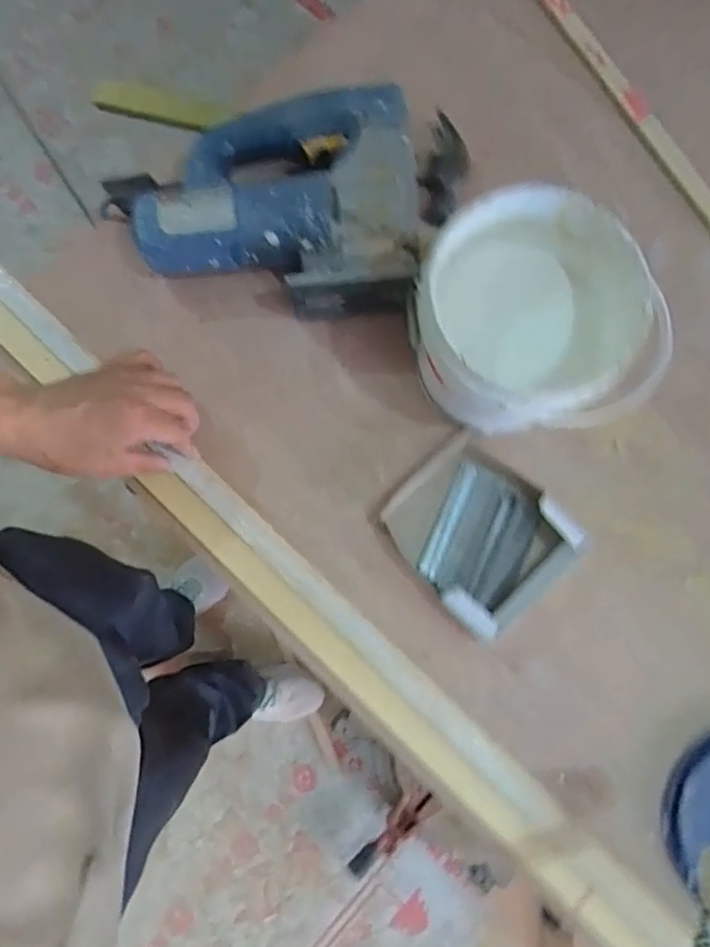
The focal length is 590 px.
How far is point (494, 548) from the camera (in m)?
0.495
